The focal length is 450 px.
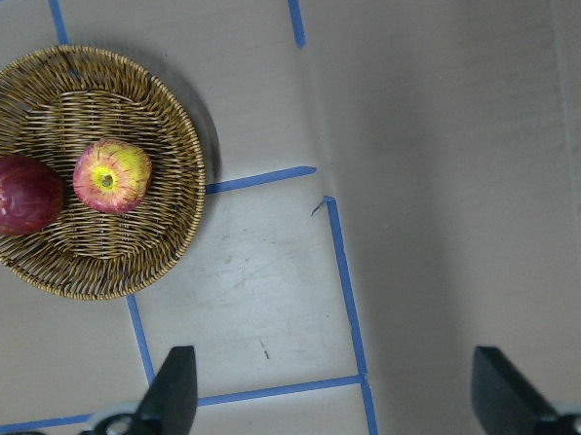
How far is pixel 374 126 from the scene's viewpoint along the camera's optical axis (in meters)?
0.449

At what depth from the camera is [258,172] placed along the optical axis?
46.3 centimetres

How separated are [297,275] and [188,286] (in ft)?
0.389

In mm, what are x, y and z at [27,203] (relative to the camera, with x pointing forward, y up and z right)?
(415, 13, -243)

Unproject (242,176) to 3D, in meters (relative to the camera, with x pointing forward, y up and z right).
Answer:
(0.465, 0.042, -0.050)

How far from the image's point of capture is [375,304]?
477 mm

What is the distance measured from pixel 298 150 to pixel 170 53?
162 mm

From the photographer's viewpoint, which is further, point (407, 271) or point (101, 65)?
point (407, 271)

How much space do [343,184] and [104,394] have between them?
1.175ft

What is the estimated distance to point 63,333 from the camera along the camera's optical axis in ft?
1.655

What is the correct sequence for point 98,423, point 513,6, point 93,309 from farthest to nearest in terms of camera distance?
point 93,309
point 513,6
point 98,423

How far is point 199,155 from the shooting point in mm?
435

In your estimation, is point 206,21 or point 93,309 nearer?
point 206,21

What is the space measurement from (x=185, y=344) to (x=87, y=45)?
13.01 inches

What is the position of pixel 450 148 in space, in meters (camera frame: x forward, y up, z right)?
(0.448, 0.069, 0.159)

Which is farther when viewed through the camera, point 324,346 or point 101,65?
point 324,346

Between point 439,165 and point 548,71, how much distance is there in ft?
0.445

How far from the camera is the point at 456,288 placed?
1.538ft

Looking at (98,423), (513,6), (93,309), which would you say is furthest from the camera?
(93,309)

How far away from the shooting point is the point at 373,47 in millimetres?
437

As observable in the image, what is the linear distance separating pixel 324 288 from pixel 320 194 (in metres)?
0.100

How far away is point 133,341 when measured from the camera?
0.500 m

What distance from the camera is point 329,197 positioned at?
1.517ft
